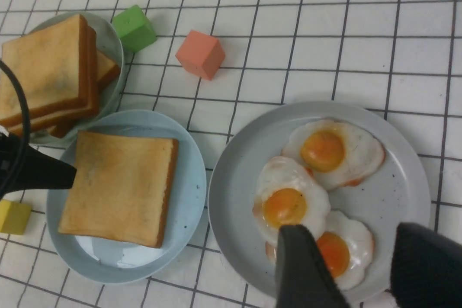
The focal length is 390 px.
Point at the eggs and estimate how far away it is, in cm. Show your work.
Location: (285, 204)
Endpoints: (253, 205), (326, 192)
Size in pixels = √((326 - 253)² + (205 - 192)²) = 74 px
Actual size ≈ 6.8 cm
Depth = focal length × actual size / size in pixels = 390 × 6.8 / 74 = 35.8 cm
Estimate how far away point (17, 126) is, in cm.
46.9
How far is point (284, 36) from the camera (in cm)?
43.1
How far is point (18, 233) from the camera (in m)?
0.461
